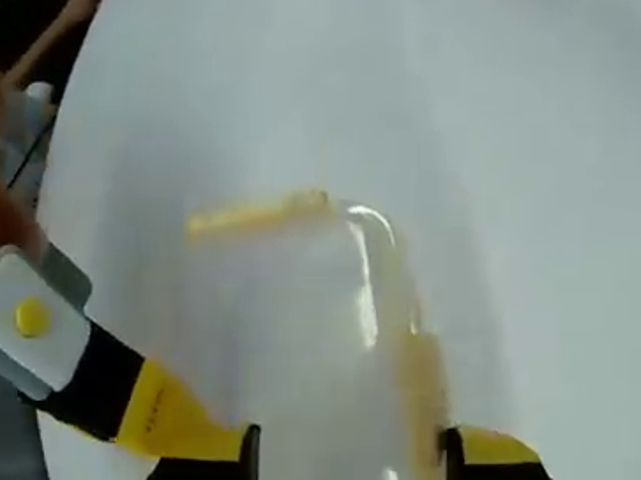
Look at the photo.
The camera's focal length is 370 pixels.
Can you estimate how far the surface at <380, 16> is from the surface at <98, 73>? They're about 31.5 centimetres apart.
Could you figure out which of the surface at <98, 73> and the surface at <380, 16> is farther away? The more distant is the surface at <98, 73>.
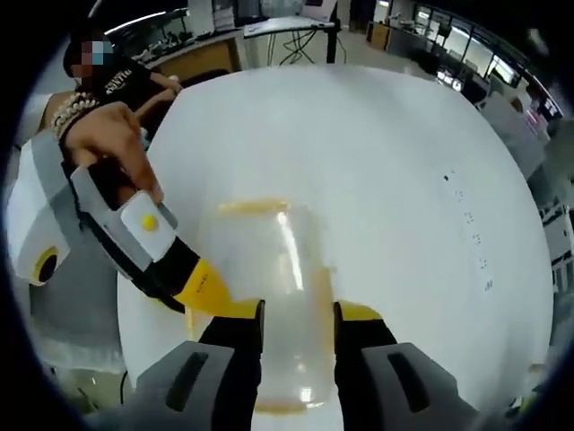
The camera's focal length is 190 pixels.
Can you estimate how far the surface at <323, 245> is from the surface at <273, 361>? They're about 14.9 centimetres apart.
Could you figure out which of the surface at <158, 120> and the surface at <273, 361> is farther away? The more distant is the surface at <158, 120>.
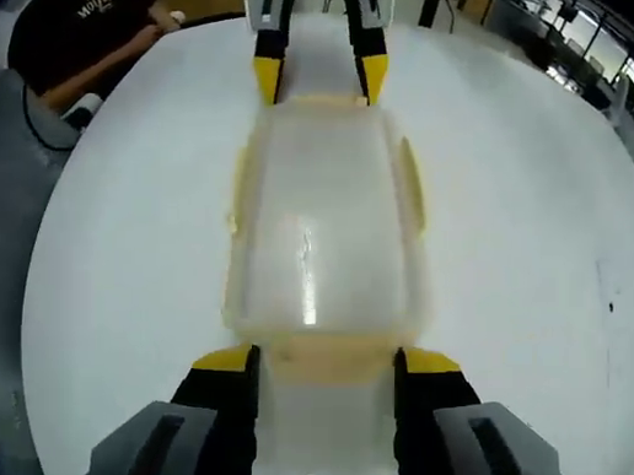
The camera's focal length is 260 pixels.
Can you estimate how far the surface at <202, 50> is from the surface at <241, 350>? They're about 35.6 centimetres apart.
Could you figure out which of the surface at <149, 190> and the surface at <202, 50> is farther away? The more distant is the surface at <202, 50>.
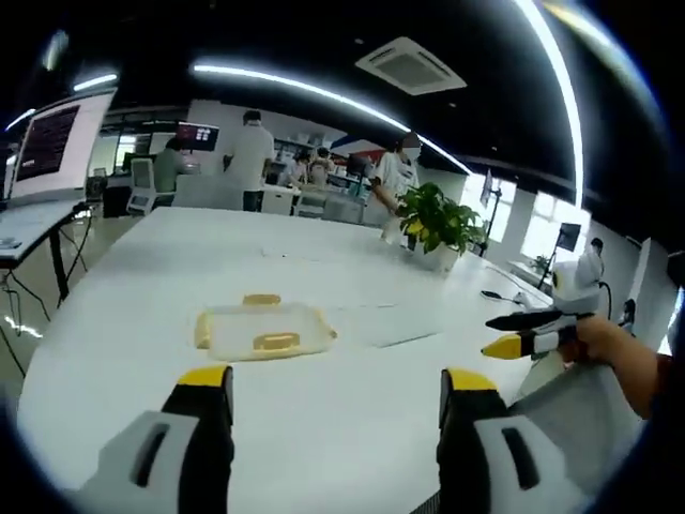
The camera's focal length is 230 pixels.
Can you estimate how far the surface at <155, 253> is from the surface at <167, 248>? They're about 4.2 centimetres apart.
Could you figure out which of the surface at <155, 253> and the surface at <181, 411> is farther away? The more distant is the surface at <155, 253>.
